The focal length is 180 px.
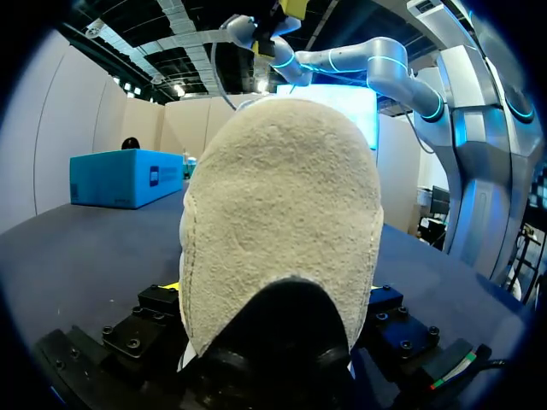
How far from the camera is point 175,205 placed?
0.420 meters

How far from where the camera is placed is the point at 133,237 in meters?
0.208

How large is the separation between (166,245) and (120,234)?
92 mm

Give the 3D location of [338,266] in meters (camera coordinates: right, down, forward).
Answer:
(0.019, 0.017, 0.048)

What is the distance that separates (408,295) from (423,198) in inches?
116.41

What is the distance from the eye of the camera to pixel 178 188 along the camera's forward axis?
0.637 m

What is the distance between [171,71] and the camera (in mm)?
3512

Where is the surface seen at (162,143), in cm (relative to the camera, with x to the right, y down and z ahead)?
(-167.6, -99.9, 227.8)

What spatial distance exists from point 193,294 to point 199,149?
8.509 ft

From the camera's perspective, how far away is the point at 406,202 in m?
2.177

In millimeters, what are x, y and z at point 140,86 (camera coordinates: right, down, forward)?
(-4158, -3871, 3546)

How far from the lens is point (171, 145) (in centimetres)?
228.3

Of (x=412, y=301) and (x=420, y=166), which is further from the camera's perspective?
(x=420, y=166)

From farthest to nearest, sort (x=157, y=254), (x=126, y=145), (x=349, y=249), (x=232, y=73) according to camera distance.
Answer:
(x=232, y=73) → (x=126, y=145) → (x=157, y=254) → (x=349, y=249)

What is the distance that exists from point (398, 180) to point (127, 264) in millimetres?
2830

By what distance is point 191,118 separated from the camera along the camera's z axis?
7.211 feet

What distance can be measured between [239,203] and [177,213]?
1.166 feet

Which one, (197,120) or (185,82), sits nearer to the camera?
(197,120)

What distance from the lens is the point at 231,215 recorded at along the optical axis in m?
0.049

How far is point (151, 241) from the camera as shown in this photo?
208mm

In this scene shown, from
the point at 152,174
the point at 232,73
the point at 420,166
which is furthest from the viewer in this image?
the point at 232,73

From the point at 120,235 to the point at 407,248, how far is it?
48.6 centimetres

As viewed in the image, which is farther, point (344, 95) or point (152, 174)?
point (344, 95)
